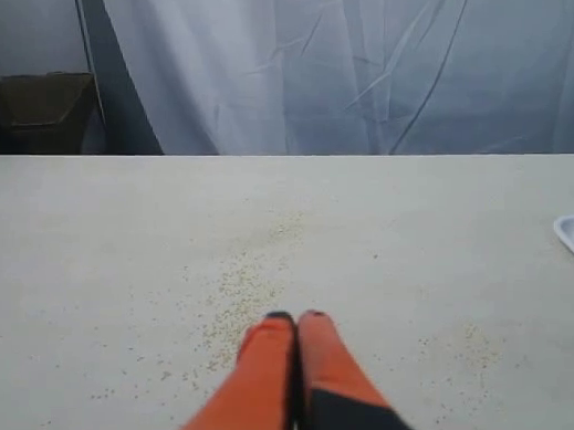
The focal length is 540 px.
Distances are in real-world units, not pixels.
* **line length point <353, 365> to point <477, 368>:** 12 inches
* **closer: point <525, 195> or point <243, 83>:** point <525, 195>
* **depth of point <236, 58>:** 31 inches
* **viewer distance to point <353, 365>:** 4 inches
* **range to point <229, 98>:** 32 inches
* **camera depth of point <477, 368>:** 15 inches
